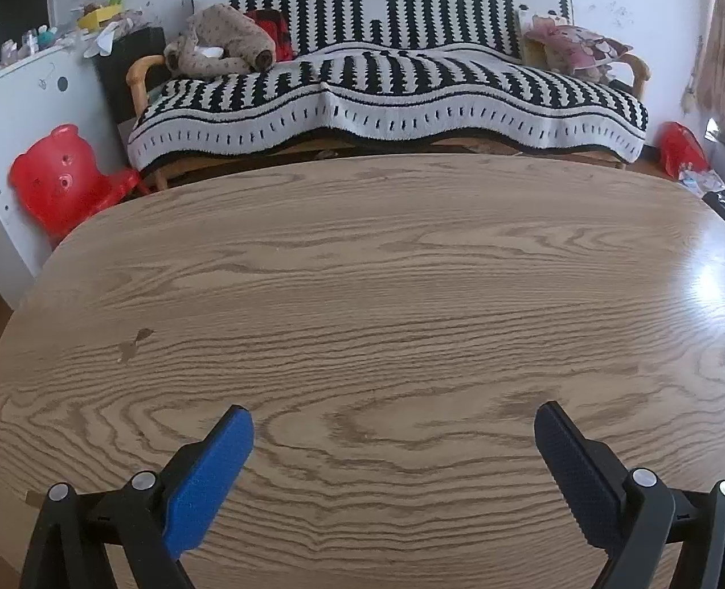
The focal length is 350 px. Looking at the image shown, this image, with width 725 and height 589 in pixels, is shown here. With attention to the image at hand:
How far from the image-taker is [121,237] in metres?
0.387

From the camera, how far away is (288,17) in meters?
1.021

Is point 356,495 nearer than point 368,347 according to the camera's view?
Yes

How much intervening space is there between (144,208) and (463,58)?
3.380ft

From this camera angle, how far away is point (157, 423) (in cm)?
21.3

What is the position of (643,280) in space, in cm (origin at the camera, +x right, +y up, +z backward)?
(29.3, 1.8, -27.9)

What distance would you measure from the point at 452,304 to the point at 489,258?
0.233ft

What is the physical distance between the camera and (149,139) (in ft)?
2.705

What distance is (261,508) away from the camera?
0.174 m

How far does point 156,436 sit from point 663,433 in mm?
375

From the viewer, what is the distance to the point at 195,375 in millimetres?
240

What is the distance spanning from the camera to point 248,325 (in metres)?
0.271

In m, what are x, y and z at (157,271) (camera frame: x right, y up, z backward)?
(-0.220, 0.026, -0.328)

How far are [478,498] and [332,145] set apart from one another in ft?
2.893

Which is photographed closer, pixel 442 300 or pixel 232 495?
pixel 232 495

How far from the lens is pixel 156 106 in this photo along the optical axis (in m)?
0.809

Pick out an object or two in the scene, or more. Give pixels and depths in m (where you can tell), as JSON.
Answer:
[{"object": "black-and-white striped blanket", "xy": [389, 93], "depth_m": 0.795}, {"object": "red bear-shaped chair", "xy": [62, 181]}, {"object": "white cabinet", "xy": [8, 127]}, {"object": "oval wooden table", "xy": [389, 292], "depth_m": 0.286}]

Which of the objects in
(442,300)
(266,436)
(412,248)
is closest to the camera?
(266,436)
